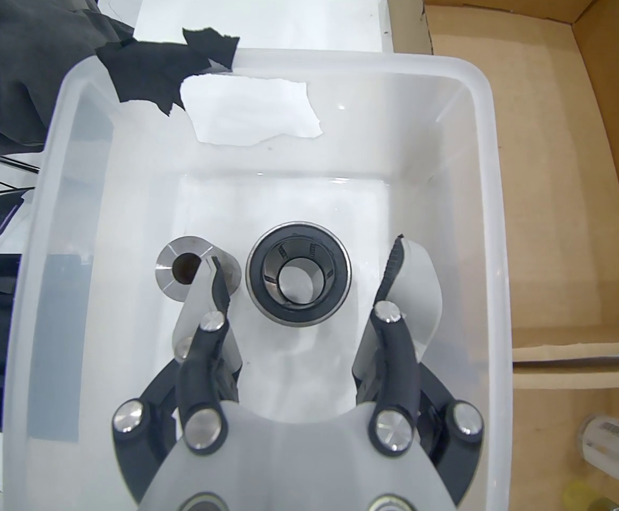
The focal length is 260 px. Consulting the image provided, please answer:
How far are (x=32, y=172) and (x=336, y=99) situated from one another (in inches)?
30.93

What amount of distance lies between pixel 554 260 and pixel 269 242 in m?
0.23

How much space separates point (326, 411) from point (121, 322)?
153 mm

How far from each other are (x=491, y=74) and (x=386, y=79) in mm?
183

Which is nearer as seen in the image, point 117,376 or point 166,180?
point 117,376

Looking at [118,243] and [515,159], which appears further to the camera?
[515,159]

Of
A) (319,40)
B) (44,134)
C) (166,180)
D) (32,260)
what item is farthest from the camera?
(44,134)

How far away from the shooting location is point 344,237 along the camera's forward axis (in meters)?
0.20

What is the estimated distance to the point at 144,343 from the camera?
0.589 ft

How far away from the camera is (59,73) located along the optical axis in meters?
0.24

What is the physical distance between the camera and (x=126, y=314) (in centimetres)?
16.9

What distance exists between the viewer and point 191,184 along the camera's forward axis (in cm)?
20.4

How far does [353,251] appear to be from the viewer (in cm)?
19.6

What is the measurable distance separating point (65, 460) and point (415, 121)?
0.25 metres

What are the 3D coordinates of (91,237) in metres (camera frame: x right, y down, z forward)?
(-0.115, -0.009, 0.129)

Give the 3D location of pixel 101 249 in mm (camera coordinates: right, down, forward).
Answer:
(-116, -3, 138)

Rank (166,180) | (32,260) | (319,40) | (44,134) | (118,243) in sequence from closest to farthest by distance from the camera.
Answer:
1. (32,260)
2. (118,243)
3. (166,180)
4. (319,40)
5. (44,134)

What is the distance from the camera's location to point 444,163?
0.13m

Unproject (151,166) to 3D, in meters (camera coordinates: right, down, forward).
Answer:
(-0.119, -0.066, 0.186)

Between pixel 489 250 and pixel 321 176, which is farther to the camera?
pixel 321 176

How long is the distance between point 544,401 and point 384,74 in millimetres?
247

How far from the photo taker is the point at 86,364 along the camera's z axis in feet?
0.42

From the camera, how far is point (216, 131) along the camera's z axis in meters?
0.16
